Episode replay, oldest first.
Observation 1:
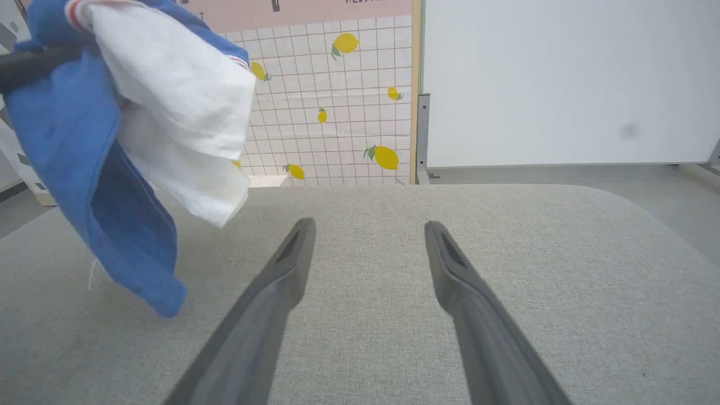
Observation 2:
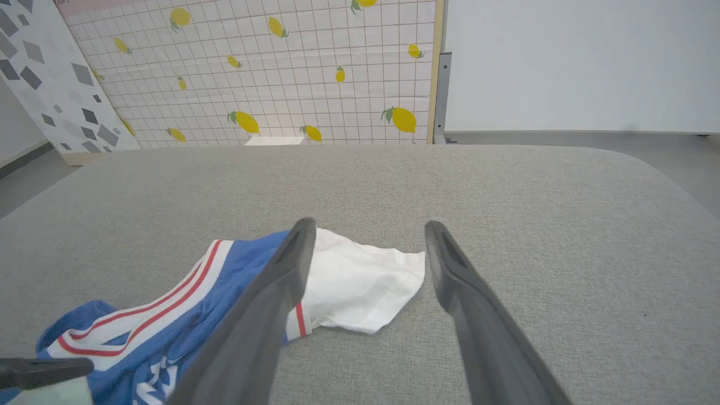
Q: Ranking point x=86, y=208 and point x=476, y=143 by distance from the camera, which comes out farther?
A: point x=476, y=143
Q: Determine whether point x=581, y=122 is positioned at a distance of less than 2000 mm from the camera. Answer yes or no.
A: Yes
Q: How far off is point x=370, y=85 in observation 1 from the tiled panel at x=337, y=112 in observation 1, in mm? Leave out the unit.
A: 123
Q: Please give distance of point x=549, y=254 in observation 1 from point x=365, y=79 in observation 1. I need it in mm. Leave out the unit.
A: 630
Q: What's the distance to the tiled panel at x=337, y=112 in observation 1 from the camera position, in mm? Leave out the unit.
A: 814
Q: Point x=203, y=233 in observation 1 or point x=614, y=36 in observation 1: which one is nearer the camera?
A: point x=203, y=233 in observation 1
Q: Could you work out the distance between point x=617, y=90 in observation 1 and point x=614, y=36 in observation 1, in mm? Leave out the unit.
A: 164
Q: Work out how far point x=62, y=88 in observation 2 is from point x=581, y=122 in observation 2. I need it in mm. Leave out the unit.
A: 1882
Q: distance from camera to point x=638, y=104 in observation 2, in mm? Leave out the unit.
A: 852
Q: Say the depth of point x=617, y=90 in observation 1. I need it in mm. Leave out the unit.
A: 822
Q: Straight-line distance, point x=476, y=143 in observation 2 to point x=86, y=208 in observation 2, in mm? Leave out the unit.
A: 1066
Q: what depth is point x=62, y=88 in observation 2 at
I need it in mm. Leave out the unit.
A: 979
